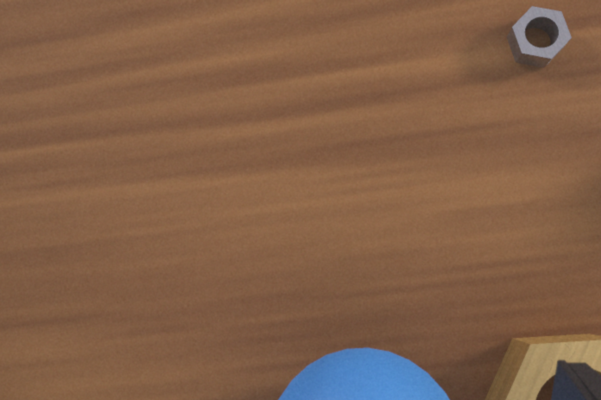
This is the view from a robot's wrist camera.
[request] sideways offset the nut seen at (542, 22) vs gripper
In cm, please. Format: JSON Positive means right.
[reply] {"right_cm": 7.6}
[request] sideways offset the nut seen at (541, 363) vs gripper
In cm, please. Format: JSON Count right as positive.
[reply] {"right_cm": 6.6}
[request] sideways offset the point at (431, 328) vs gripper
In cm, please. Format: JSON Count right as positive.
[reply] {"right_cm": 4.6}
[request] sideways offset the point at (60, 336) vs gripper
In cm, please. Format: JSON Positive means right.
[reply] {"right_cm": -5.2}
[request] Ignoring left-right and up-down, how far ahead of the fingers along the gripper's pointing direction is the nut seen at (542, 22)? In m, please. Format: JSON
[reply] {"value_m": 0.078}
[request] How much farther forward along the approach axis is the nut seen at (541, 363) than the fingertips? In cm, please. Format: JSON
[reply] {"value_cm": 2.8}
